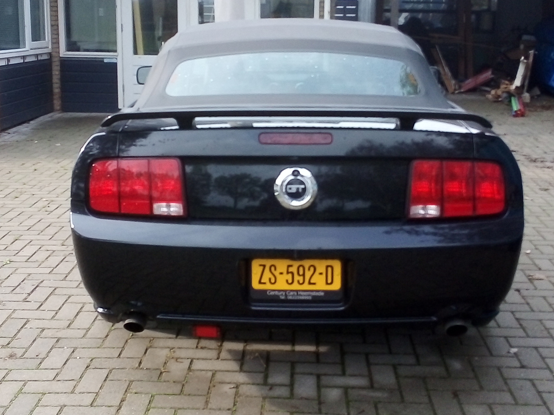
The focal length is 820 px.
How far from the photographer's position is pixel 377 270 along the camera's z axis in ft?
10.8

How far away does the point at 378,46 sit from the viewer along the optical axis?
14.9 feet

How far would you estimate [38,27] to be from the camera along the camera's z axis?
12534mm

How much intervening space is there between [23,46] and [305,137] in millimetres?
9601

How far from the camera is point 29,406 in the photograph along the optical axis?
3622 millimetres

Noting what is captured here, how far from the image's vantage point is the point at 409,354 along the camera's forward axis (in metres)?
4.20

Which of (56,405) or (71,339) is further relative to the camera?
(71,339)

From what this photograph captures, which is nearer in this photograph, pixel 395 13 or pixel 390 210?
pixel 390 210

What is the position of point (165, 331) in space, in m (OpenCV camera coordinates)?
(-0.54, 0.60, 4.03)

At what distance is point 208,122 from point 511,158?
1.30 metres

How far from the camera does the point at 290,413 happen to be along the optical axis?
3.60 meters

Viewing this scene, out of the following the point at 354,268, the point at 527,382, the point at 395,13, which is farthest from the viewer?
the point at 395,13

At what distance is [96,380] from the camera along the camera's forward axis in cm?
388

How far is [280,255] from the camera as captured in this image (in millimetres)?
3267

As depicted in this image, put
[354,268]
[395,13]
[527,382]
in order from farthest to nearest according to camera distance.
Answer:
[395,13] → [527,382] → [354,268]

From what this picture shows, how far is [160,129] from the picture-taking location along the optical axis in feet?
11.1

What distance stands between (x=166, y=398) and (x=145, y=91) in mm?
1642

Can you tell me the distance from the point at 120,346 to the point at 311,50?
187cm

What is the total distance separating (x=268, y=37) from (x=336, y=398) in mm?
2026

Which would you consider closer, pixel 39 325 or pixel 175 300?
pixel 175 300

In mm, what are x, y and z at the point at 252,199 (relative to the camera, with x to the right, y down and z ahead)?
(-100, -35, 3322)

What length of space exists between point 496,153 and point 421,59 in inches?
53.0

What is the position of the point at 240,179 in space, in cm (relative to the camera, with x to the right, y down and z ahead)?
(-15, -12, 332)
